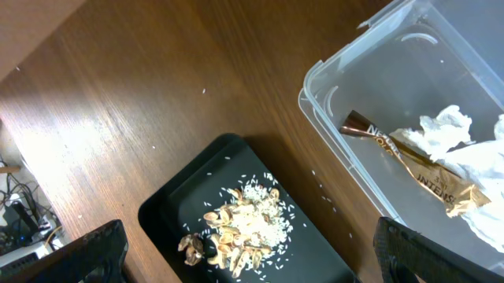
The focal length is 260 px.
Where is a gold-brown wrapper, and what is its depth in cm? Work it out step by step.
Location: (459, 193)
Opposite edges: (344, 122), (474, 208)
Span in pixels = √((474 - 344)² + (208 - 122)²) = 156 px
Real span ≈ 16.2 cm
Distance = focal length × real span / span in pixels = 260 × 16.2 / 156 = 27.0 cm
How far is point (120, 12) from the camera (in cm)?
37.7
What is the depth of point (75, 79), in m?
0.40
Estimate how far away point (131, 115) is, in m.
0.38
